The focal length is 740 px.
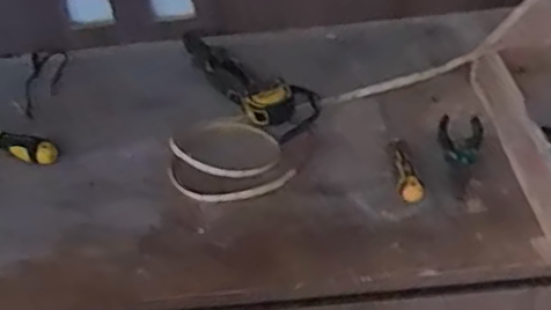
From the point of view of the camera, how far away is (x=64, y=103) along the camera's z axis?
1091 millimetres

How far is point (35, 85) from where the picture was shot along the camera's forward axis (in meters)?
1.107

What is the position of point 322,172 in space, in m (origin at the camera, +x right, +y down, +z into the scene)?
(0.059, 0.023, 0.946)

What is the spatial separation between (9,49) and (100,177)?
382mm

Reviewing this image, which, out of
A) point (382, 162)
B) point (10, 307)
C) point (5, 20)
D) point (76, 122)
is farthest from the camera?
point (5, 20)

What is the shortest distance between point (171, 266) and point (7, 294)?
18.7 centimetres

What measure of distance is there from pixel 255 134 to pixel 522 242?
36.4 centimetres

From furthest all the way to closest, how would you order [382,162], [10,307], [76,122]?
[76,122]
[382,162]
[10,307]

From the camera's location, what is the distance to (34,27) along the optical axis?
46.60 inches

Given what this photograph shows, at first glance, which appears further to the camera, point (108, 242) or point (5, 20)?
point (5, 20)

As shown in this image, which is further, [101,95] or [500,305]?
[101,95]

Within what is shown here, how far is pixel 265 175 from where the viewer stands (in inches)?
37.34

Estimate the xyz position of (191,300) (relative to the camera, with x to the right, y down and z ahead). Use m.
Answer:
(-0.093, 0.162, 0.822)

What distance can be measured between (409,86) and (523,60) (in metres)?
0.165

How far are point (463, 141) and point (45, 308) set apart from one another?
21.91 inches

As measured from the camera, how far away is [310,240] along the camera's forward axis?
850 millimetres

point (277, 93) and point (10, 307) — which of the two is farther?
point (277, 93)

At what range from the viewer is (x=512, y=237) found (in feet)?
2.828

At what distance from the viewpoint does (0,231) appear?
35.41 inches

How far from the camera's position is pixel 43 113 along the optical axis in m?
1.058

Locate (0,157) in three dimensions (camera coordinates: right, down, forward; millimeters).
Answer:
(-375, 4, 1000)

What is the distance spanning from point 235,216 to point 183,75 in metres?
0.302

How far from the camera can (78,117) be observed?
3.503 ft
